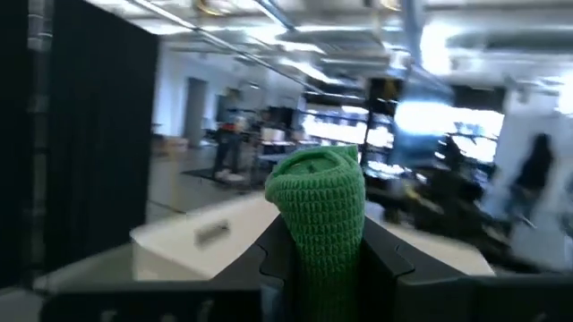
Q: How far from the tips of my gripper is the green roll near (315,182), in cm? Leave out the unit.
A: 3.8
